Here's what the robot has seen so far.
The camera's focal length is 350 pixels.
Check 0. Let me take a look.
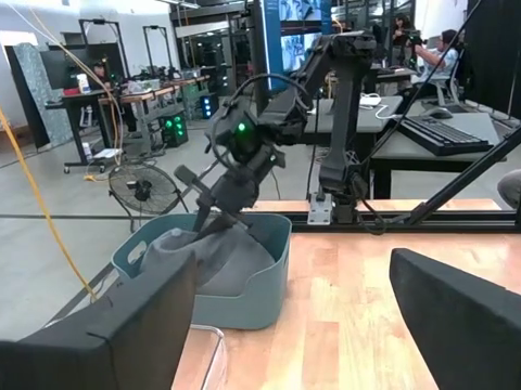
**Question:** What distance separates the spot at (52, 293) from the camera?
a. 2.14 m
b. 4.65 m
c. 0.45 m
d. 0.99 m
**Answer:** a.

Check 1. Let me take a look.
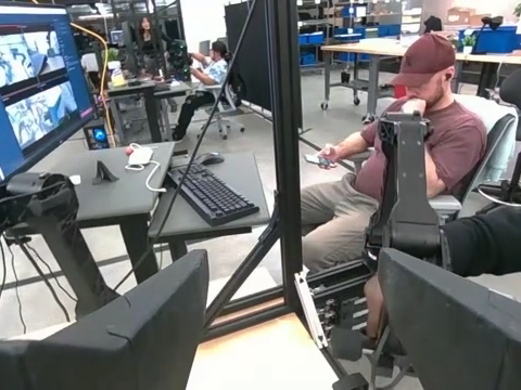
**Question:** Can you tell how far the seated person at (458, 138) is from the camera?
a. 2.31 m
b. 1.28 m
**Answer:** b.

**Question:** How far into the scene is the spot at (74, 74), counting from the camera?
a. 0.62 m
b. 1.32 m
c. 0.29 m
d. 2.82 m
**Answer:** b.

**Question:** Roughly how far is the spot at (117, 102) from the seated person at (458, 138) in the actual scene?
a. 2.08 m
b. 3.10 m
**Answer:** b.

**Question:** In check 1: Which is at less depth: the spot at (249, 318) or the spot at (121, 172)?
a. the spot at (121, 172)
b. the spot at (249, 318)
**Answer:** b.

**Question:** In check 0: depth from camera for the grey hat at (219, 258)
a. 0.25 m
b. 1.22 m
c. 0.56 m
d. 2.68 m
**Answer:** c.

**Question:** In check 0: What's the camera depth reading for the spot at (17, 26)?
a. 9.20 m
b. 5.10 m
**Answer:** b.

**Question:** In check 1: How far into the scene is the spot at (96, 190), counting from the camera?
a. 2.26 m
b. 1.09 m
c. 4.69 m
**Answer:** b.

